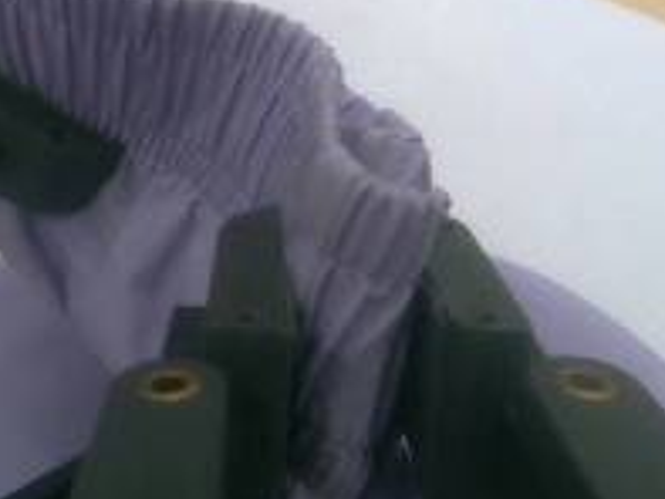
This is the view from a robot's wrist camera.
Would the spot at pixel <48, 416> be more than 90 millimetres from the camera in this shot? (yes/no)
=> yes
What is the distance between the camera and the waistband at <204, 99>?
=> ~114 millimetres
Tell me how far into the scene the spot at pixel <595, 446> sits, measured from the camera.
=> ~63 millimetres
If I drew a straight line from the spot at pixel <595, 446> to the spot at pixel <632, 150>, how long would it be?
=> ~283 millimetres
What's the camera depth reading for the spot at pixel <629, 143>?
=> ~321 millimetres
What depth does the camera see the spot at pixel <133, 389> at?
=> ~67 millimetres
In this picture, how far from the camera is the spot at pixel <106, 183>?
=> ~122 millimetres
